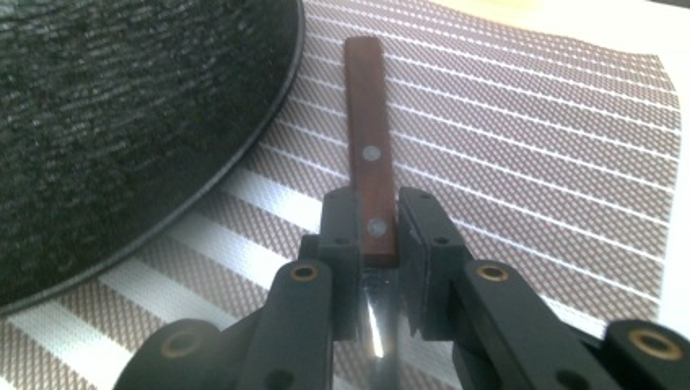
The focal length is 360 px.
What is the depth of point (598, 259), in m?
0.104
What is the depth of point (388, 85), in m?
0.140
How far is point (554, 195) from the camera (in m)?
0.115
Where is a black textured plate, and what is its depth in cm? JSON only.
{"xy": [145, 83], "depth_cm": 14.7}
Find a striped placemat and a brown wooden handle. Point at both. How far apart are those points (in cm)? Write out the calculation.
Striped placemat: pixel (536, 116), depth ≈ 13.1 cm
Brown wooden handle: pixel (365, 78), depth ≈ 13.0 cm
Offset in the image plane ≈ 6.5 cm
Depth offset = 13.1 - 13.0 = 0.1 cm
Total distance = sqrt(offset in the image plane^2 + depth offset^2) = sqrt(6.5^2 + 0.1^2) = 6.5 cm
